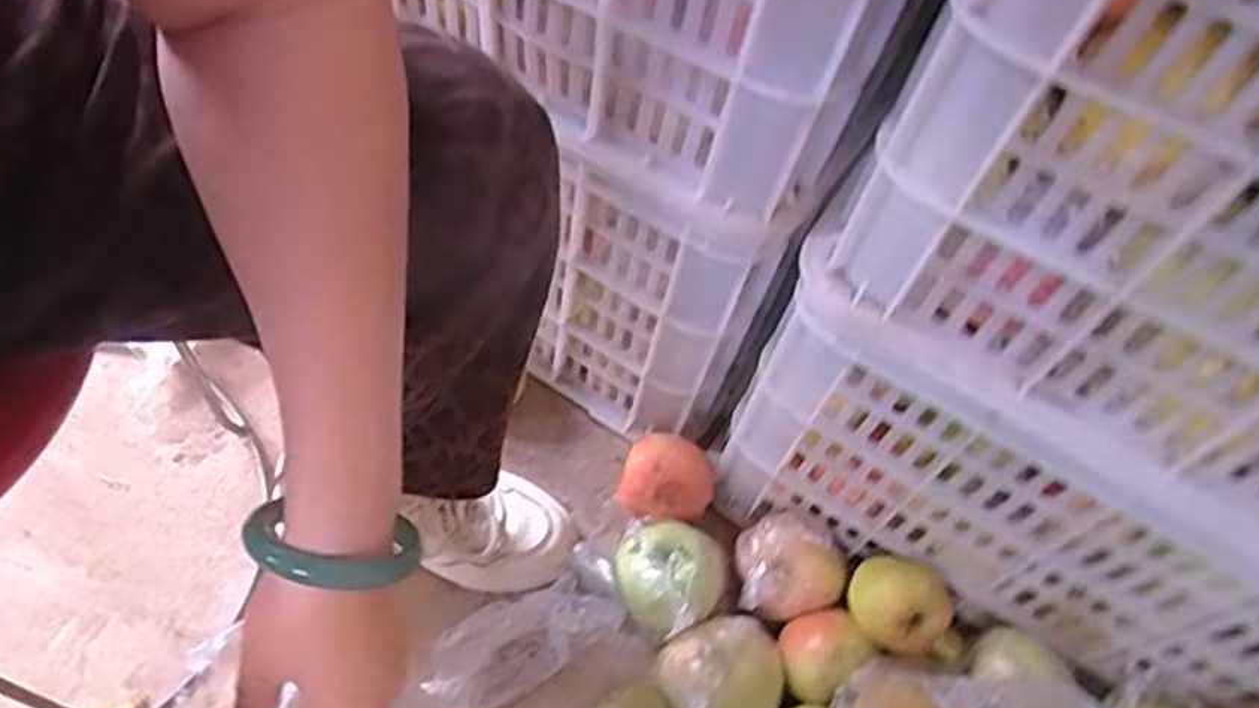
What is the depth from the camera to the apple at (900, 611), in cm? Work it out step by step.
Opposite edges: (845, 604), (955, 604)
Actual size across the view ≈ 7.9 cm
Size in the image = 955 − 845 = 110 px
Focal length ≈ 880 px
Depth = focal length × actual size ÷ size in the image = 880 × 7.9 ÷ 110 = 63.2 cm
